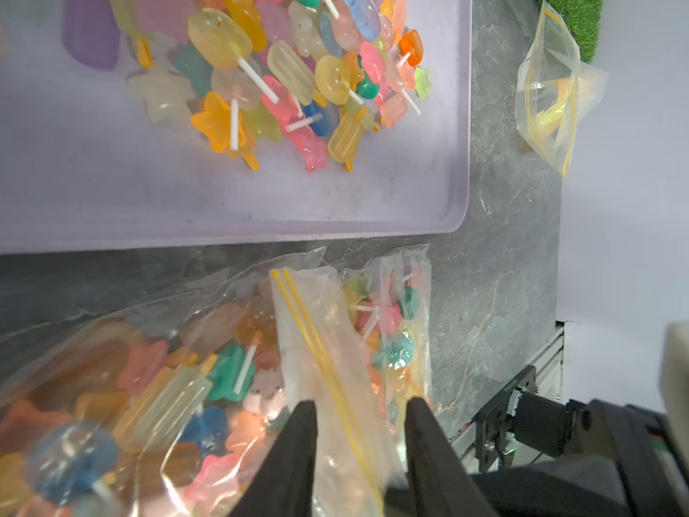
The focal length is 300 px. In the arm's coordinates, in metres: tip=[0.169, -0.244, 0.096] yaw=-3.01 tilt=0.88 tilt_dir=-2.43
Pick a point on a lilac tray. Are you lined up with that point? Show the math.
Lilac tray: at (55, 171)
Spot straight below the gripper: (278, 372)
Offset right in the picture ≈ -0.066 m
Offset up in the picture ≈ 0.074 m
Picture right, in the arm's axes = (cos(yaw), sin(yaw)) = (cos(-3.01), sin(-3.01)) = (-0.991, -0.131)
Picture up, in the arm's axes = (-sin(yaw), cos(yaw)) = (0.131, -0.991)
Move = offset right × picture right + offset up × picture up = -0.066 × (-0.991, -0.131) + 0.074 × (0.131, -0.991) = (0.075, -0.065) m
New position = tip + move = (0.169, -0.244) + (0.075, -0.065) = (0.244, -0.309) m
Length of the move = √(0.075² + (-0.065)²) = 0.099 m
Lined up (within 0.02 m)? 0.099 ≥ 0.02, so no
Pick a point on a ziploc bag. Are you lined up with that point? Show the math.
Ziploc bag: at (137, 422)
Spot straight below the gripper: (278, 372)
Offset right in the picture ≈ -0.047 m
Offset up in the picture ≈ -0.008 m
Picture right, in the arm's axes = (cos(yaw), sin(yaw)) = (cos(-3.01), sin(-3.01)) = (-0.991, -0.131)
Picture up, in the arm's axes = (-sin(yaw), cos(yaw)) = (0.131, -0.991)
Move = offset right × picture right + offset up × picture up = -0.047 × (-0.991, -0.131) + (-0.008) × (0.131, -0.991) = (0.046, 0.014) m
New position = tip + move = (0.169, -0.244) + (0.046, 0.014) = (0.215, -0.230) m
Length of the move = √(0.046² + 0.014²) = 0.048 m
Lined up (within 0.02 m)? 0.048 ≥ 0.02, so no
